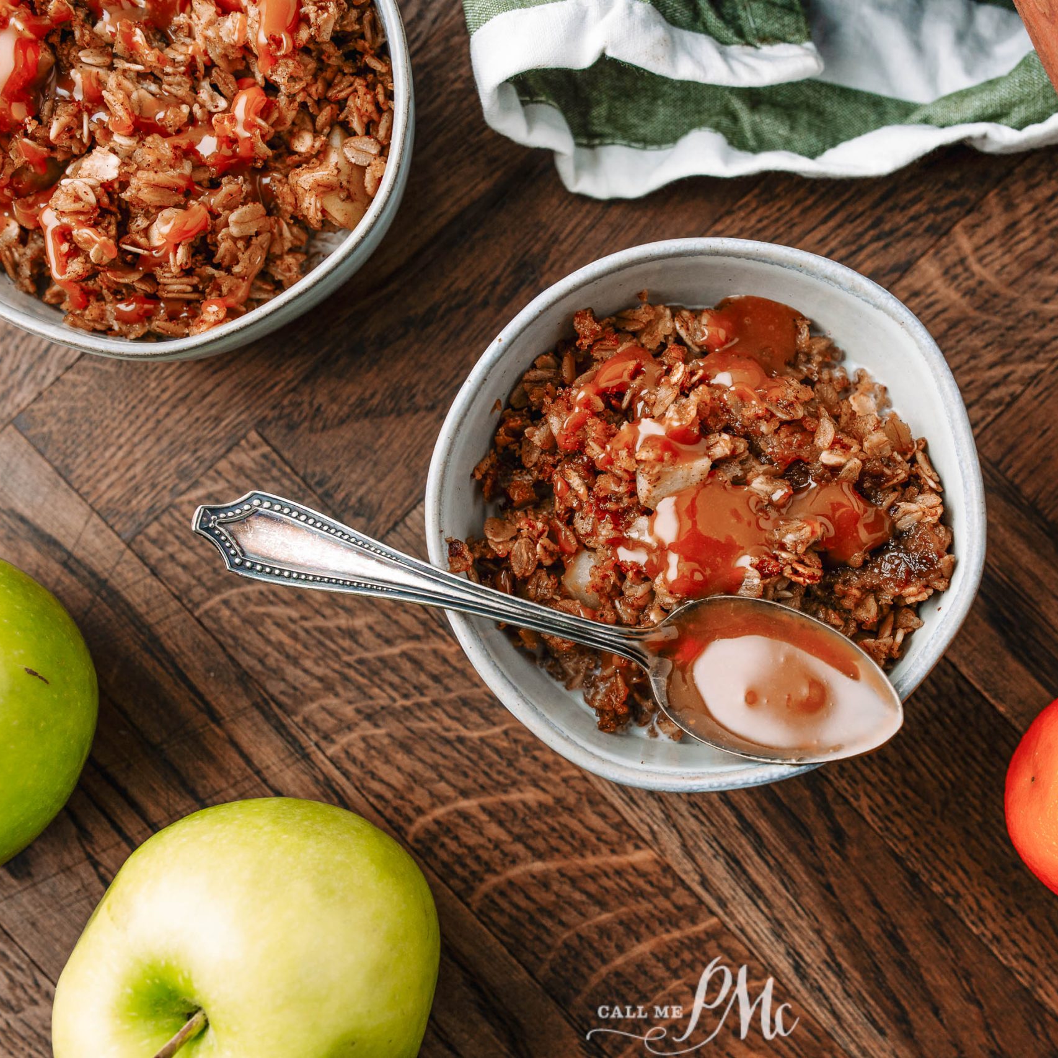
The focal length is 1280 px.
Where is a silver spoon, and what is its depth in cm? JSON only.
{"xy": [656, 649], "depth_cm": 28.0}
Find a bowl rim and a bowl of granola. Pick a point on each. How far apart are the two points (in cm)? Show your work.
Bowl rim: at (954, 494), depth ≈ 28.2 cm
Bowl of granola: at (706, 481), depth ≈ 27.4 cm
Gap across the image ≈ 5.4 cm
Depth gap = 28.2 - 27.4 = 0.8 cm
Straight-line distance = √(gap across the image² + depth gap²) = √(5.4² + 0.8²) = 5.5 cm
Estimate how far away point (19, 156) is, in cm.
29.0
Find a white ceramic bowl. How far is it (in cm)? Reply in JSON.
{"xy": [701, 286], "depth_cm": 29.5}
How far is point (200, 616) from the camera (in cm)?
32.6
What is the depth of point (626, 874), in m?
0.32
